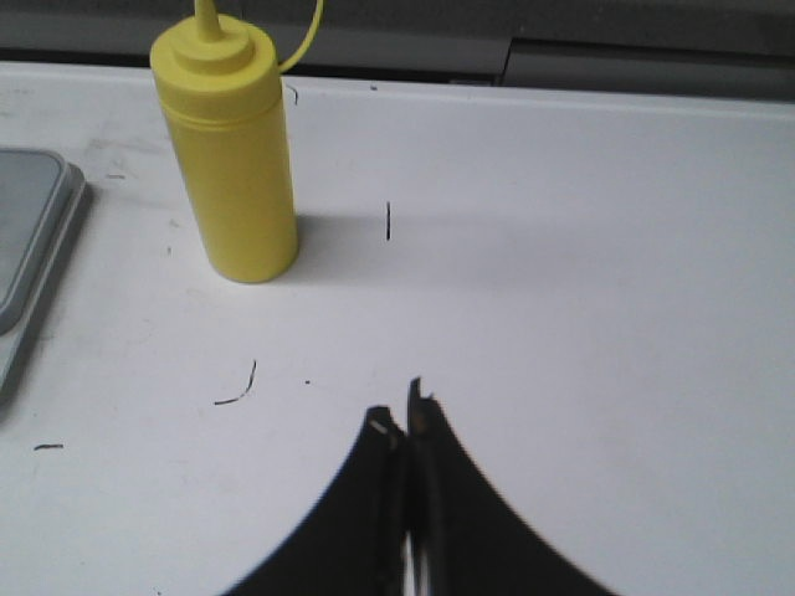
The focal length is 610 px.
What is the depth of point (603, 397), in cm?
38.8
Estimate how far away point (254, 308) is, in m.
0.408
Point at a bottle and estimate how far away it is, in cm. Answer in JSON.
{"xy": [214, 62], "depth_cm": 28.4}
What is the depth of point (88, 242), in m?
0.428
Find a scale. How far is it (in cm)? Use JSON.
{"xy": [45, 193], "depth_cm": 40.4}
